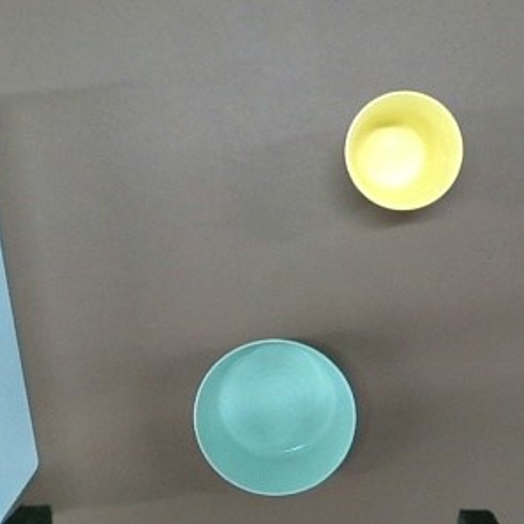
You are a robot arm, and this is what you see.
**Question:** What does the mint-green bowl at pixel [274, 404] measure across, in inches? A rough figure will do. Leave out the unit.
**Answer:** 5

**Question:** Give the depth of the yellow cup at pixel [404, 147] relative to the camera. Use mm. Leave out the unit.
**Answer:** 522

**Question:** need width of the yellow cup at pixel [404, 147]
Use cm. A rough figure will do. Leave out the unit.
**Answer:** 9

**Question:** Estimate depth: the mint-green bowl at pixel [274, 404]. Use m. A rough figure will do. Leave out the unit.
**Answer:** 0.55

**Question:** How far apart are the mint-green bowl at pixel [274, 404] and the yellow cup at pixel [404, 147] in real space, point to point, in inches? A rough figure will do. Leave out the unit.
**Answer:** 9

